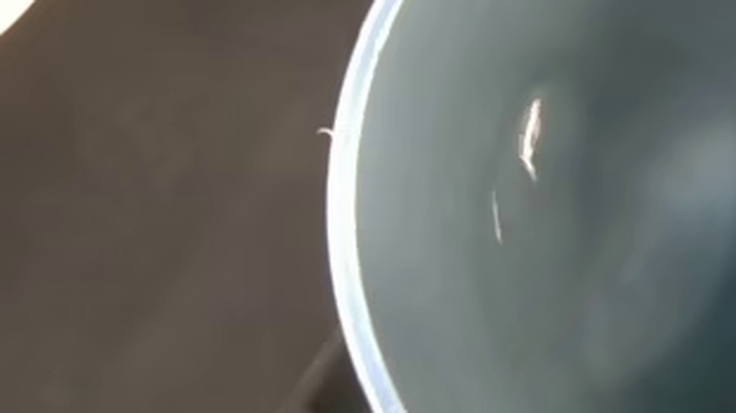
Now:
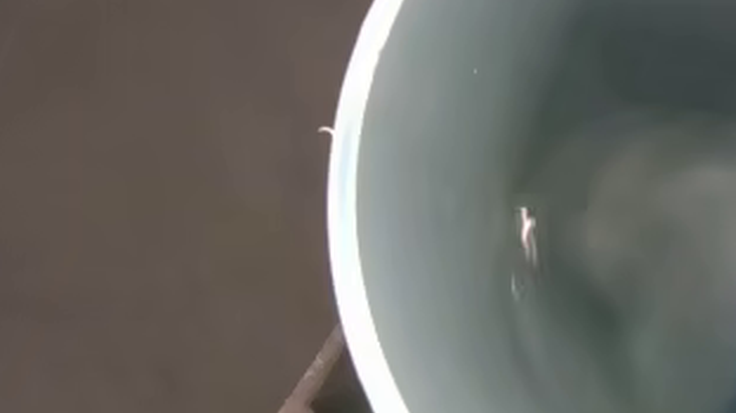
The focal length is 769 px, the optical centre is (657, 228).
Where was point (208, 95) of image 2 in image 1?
out of view
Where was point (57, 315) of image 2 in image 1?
out of view
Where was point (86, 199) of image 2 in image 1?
out of view
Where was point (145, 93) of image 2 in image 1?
out of view
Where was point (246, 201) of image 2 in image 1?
out of view
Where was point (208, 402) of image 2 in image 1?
out of view
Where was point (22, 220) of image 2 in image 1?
out of view
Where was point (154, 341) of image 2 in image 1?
out of view
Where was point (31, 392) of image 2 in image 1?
out of view
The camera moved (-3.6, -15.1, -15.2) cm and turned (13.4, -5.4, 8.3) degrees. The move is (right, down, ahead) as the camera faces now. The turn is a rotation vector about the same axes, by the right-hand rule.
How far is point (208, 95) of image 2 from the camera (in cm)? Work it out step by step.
Same point in image 1: out of view, so can't triangulate
Depth by eye ≈ 30.8 cm
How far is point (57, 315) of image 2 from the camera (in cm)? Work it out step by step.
Same point in image 1: out of view, so can't triangulate
Depth by eye ≈ 26.4 cm
